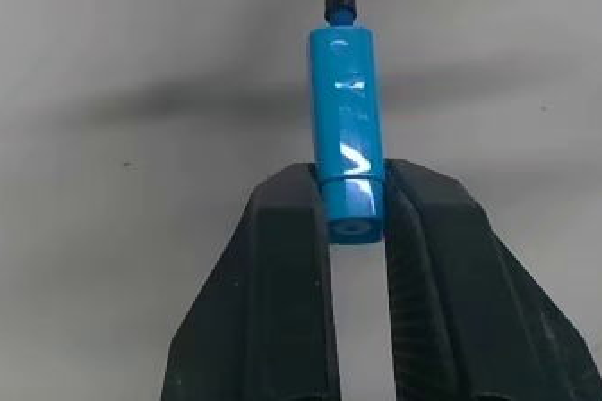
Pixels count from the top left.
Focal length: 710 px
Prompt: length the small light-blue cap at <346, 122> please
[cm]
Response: Around 3.5 centimeters long.

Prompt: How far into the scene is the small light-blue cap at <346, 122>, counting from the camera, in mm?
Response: Depth: 104 millimeters.

